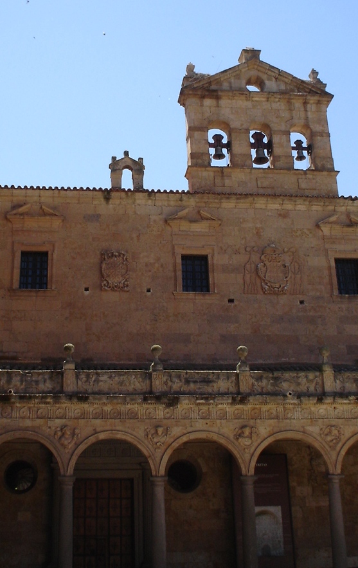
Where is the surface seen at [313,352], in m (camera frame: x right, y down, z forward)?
(4.02, 2.05, 21.11)

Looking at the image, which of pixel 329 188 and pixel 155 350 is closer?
pixel 155 350

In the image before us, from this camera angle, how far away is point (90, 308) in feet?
67.3

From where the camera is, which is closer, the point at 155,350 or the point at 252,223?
the point at 155,350

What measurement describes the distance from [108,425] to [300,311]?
307 inches

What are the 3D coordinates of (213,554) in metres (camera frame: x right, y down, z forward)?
(0.91, 7.11, 18.61)

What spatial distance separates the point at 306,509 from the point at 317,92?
44.0 ft

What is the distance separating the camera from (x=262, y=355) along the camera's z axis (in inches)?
820

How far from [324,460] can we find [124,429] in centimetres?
559

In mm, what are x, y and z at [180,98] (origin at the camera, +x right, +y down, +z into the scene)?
(42, -6116, 23312)

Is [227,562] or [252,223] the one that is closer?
[227,562]

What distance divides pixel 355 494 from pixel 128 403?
7.40m

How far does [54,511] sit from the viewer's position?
18.1 m

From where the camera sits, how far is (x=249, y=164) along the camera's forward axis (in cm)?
2281

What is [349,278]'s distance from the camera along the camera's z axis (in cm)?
2219

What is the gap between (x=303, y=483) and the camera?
19328mm

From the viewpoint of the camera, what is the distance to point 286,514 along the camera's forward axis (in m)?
18.8

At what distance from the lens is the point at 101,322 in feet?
67.1

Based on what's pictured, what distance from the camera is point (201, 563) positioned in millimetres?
18484

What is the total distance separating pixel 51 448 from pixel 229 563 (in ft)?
20.2

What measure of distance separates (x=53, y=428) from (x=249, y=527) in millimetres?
4976
